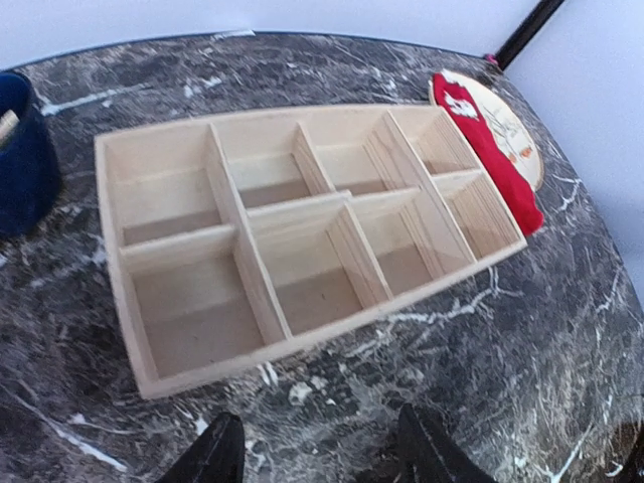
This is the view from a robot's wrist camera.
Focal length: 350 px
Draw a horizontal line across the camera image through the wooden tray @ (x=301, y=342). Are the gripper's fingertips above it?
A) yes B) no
B

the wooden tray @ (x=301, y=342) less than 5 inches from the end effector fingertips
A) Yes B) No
A

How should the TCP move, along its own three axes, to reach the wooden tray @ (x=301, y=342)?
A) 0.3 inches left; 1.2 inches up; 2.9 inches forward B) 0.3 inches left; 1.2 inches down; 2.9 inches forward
B

